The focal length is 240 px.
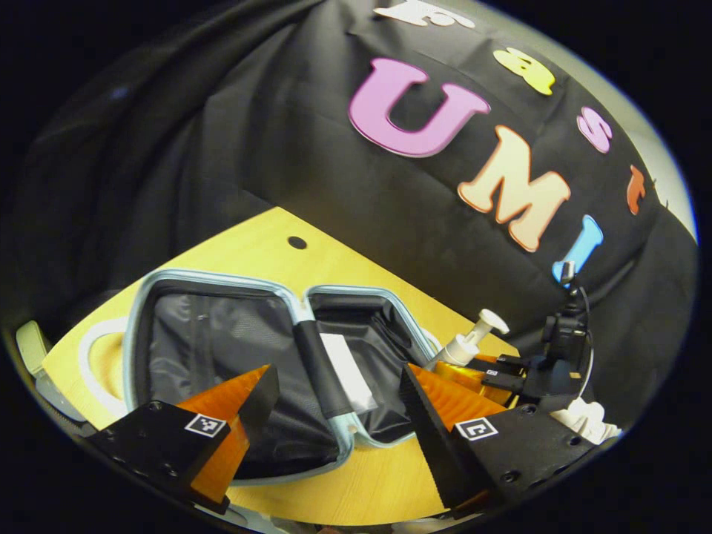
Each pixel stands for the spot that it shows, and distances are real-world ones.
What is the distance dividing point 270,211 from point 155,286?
507 mm

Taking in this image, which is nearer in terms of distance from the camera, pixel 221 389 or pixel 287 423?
pixel 221 389

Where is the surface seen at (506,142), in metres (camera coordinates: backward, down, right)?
(-0.450, -0.374, 0.403)

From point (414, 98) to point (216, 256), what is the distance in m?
0.640

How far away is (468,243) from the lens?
64.3 cm

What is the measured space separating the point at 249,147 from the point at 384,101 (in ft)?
1.393

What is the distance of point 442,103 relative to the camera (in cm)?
43.6

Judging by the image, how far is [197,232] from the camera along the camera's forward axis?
0.753 meters

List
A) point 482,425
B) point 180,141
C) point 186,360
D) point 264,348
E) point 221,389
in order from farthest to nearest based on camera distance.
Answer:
point 180,141
point 264,348
point 186,360
point 221,389
point 482,425

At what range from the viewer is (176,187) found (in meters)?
0.597

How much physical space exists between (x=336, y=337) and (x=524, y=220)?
629mm

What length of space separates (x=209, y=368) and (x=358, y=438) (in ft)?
0.660

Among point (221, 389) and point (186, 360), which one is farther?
point (186, 360)

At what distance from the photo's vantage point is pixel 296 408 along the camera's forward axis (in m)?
0.223

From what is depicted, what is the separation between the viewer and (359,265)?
27.38 inches

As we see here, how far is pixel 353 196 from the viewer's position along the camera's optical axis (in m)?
0.647

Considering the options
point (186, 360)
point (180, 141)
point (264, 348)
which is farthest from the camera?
point (180, 141)

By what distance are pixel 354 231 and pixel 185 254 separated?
476 mm

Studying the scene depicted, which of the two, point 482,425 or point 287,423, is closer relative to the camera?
point 482,425

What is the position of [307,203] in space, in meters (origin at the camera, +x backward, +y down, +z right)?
(-0.690, -0.221, -0.147)

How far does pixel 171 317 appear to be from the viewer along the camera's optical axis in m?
0.229

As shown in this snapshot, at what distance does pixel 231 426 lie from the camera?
2.52 inches

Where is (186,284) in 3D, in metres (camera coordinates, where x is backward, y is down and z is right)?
(-0.258, 0.025, -0.225)
